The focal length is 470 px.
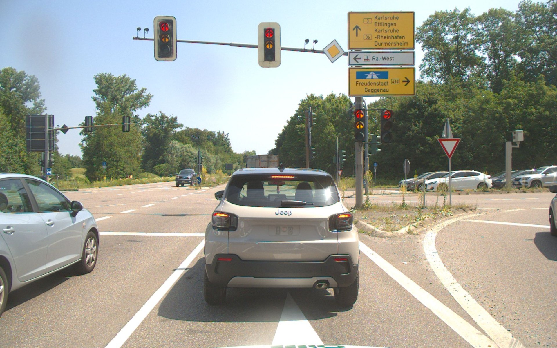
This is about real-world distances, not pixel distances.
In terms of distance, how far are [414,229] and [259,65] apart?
7884 millimetres

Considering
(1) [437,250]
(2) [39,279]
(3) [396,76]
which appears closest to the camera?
(2) [39,279]

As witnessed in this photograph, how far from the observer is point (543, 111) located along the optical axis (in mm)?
47138

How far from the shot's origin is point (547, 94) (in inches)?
1962

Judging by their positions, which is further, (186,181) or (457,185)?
(186,181)

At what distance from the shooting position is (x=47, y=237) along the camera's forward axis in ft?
18.3

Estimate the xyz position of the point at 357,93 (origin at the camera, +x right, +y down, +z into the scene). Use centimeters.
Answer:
(267, -265, 1673)

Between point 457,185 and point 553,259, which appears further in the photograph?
point 457,185

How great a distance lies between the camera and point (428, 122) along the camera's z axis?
5548 cm

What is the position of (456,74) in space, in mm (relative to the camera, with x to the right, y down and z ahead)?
(26925, -14362, 72879)

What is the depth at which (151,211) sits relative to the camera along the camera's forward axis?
17.3 m

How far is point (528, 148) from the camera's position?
1932 inches

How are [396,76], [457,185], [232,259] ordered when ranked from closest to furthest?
[232,259] → [396,76] → [457,185]

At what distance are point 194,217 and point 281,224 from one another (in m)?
11.3

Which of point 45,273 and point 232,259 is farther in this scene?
point 45,273

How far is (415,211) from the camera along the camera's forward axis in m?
15.8

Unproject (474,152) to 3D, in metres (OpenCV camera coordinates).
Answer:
(21.51, -2.00, 52.56)

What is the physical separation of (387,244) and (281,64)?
8665mm

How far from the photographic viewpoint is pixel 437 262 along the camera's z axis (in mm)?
8034

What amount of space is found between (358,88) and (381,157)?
4395 centimetres

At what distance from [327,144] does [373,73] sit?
169 ft

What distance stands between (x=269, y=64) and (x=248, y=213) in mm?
12330

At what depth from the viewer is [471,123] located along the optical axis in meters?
55.7
